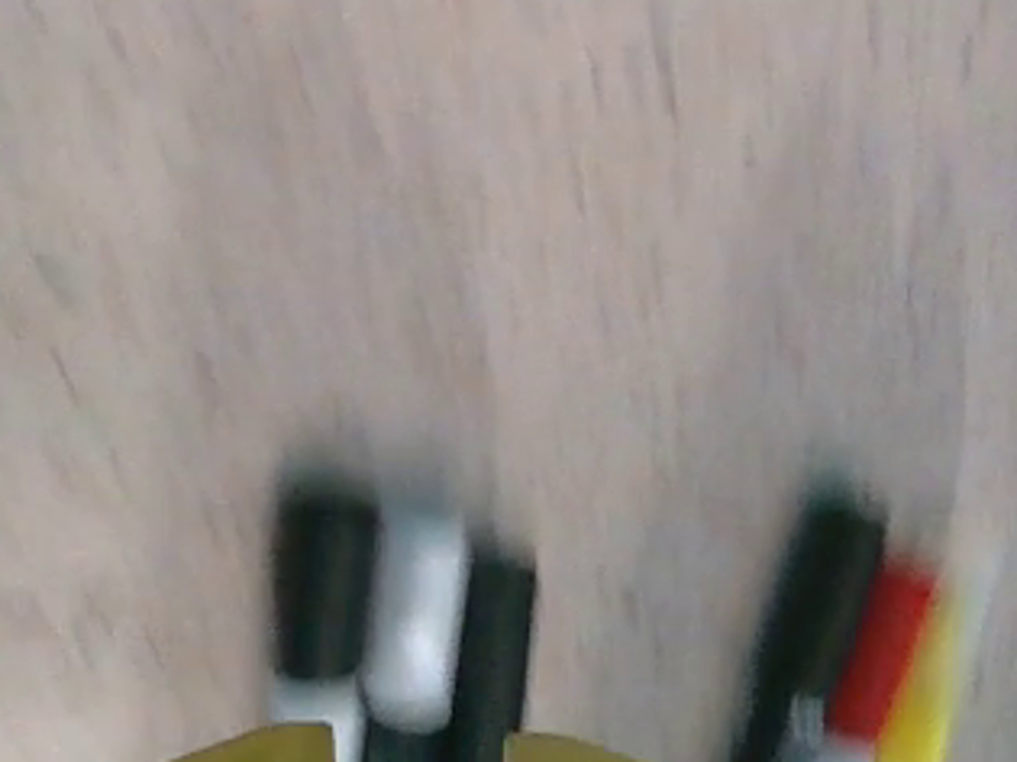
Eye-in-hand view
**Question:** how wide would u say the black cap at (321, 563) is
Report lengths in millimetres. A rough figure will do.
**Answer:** 16 millimetres

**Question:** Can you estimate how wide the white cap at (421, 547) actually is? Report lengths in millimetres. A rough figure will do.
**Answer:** 15 millimetres

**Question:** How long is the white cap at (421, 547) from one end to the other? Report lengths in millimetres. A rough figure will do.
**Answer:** 35 millimetres

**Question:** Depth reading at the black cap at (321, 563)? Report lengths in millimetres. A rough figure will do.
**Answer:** 195 millimetres

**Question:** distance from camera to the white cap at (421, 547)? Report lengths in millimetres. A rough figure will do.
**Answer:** 208 millimetres

